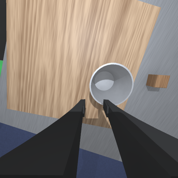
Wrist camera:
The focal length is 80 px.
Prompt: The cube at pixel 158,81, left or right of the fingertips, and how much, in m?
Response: Estimate: 0.173 m right.

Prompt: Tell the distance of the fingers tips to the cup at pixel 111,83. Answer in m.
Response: About 0.119 m.

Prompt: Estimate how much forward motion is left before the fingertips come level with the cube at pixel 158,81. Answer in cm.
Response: 7.4 cm ahead.

